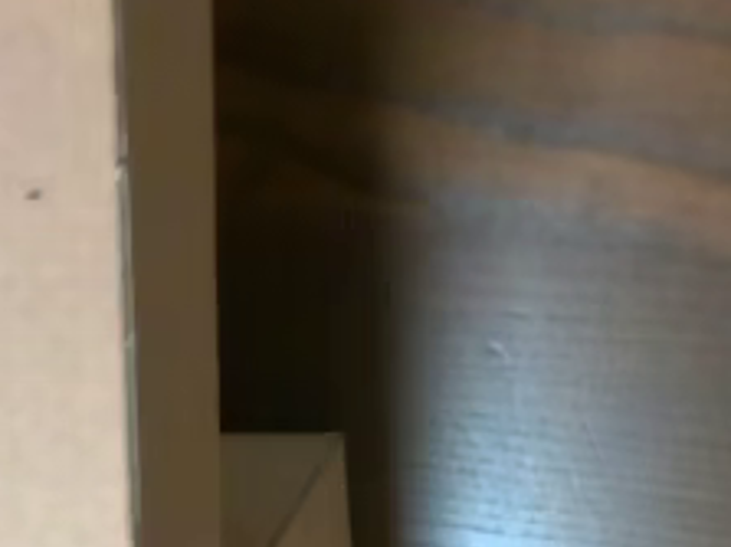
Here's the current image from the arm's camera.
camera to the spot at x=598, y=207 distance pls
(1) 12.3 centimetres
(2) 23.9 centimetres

2

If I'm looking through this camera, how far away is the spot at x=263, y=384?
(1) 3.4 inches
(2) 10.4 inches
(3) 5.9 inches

2

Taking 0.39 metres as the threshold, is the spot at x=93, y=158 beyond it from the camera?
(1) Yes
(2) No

2

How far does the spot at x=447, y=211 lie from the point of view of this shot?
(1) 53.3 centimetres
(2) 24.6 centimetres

2

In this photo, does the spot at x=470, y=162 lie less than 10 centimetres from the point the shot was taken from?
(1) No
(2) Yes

1

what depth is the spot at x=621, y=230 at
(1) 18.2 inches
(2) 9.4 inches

2

